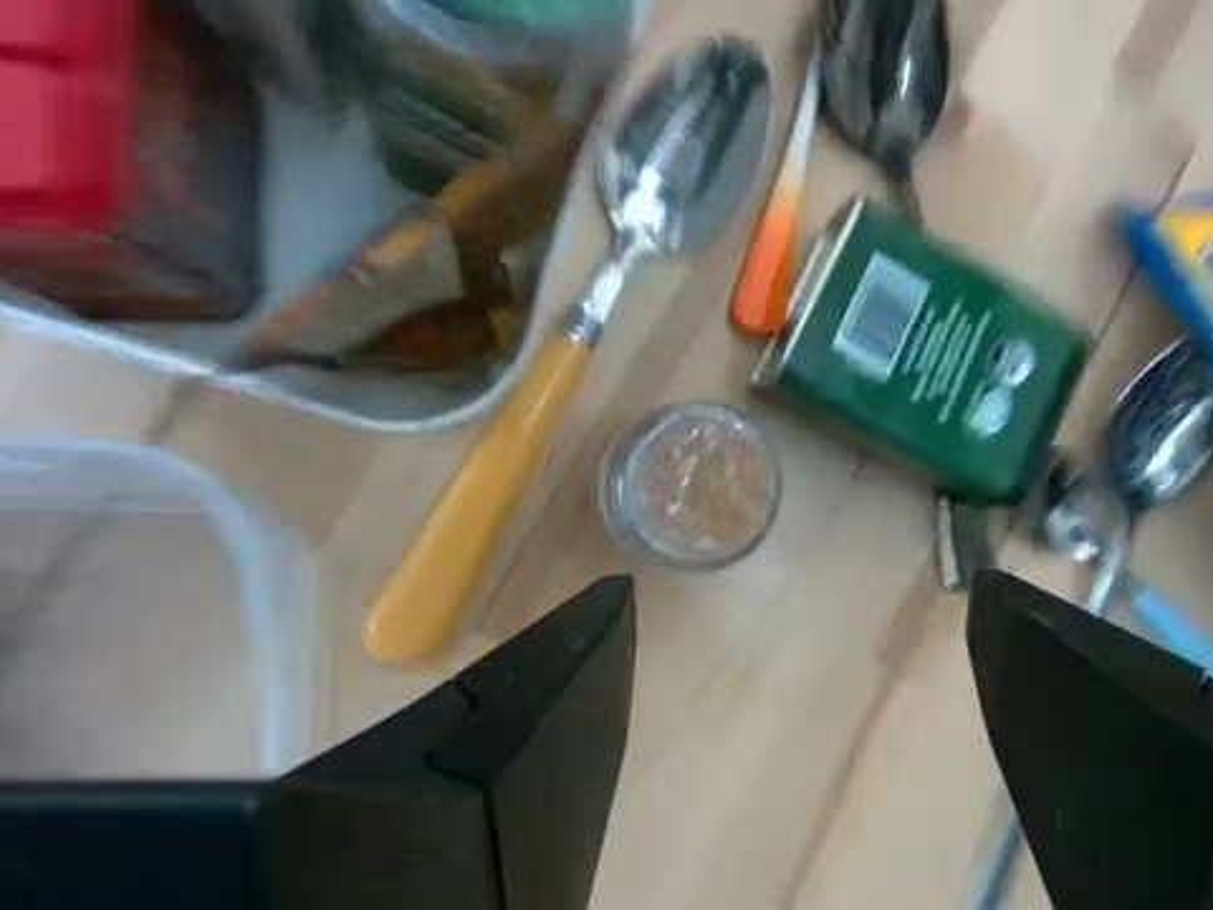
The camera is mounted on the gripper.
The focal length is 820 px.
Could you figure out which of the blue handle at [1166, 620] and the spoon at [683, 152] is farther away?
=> The blue handle.
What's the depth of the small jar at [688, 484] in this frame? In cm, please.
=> 17.9 cm.
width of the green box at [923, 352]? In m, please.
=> 0.083 m.
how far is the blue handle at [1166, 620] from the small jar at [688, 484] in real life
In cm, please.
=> 18.6 cm.
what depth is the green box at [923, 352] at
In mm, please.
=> 226 mm.
